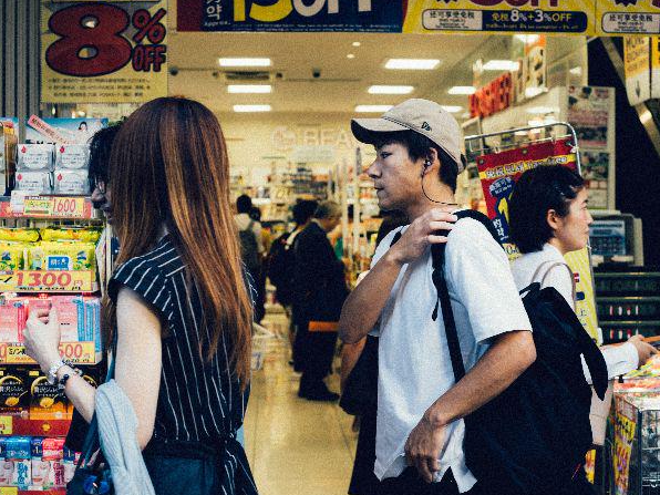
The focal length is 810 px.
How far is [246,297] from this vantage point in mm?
1662

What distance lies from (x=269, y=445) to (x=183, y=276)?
445 centimetres

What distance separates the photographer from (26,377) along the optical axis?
3.12m

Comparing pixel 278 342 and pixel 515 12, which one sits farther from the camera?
pixel 278 342

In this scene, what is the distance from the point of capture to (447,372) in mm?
1875

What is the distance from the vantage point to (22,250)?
3048 mm

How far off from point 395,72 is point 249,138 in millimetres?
5248

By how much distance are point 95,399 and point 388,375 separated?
2.45ft

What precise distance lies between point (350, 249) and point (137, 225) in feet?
26.3

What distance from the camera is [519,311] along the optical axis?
5.98 feet

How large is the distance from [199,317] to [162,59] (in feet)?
8.94

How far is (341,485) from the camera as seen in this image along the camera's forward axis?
490 cm

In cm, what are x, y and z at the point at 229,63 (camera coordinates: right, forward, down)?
(-148, 1199, -271)

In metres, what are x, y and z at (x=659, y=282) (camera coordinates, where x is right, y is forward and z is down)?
(2.06, 5.05, 0.22)

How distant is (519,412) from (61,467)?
6.23ft

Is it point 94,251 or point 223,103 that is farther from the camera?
point 223,103

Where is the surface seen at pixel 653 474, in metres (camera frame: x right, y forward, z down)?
(1.21, 3.01, 0.85)

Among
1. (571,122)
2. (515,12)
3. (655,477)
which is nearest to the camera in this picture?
(655,477)

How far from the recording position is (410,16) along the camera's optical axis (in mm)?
4461

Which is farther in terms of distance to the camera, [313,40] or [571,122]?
[313,40]

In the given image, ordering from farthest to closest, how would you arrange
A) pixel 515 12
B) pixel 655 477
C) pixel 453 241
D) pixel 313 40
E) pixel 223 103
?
pixel 223 103, pixel 313 40, pixel 515 12, pixel 655 477, pixel 453 241

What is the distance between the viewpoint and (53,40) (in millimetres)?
3961

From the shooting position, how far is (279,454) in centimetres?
556
